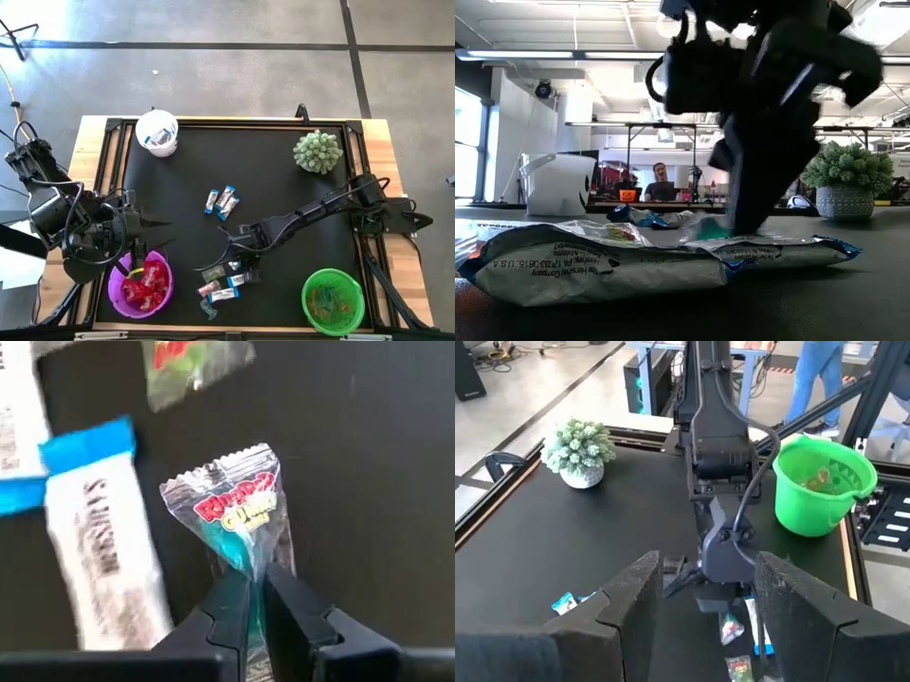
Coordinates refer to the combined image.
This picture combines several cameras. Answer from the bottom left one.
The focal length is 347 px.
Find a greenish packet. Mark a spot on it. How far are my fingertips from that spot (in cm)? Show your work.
Where the fingertips would meet: at (259, 578), depth ≈ 10.9 cm
Greenish packet: at (196, 352), depth ≈ 10.7 cm
Forward = object depth - fingertip depth = 10.7 - 10.9 = -0.2 cm
Right of the fingertips ≈ -2.0 cm
Down from the fingertips ≈ -7.1 cm
Total distance = √(forward² + right² + down²) = √((-0.2)² + (-2.0)² + (-7.1)²) = 7.4 cm
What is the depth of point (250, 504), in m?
0.102
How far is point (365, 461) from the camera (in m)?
0.106
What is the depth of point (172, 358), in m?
0.110
